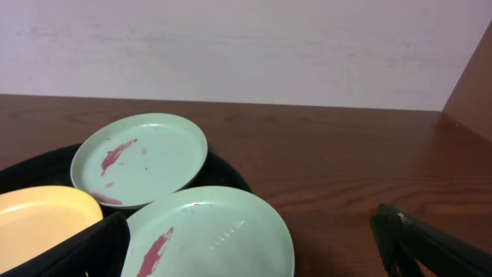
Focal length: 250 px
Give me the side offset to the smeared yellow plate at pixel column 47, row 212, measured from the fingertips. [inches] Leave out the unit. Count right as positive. -9.0
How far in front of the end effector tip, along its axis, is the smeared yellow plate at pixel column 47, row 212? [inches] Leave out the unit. 5.9
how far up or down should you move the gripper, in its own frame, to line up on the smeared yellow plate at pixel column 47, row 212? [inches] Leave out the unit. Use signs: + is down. 5.0
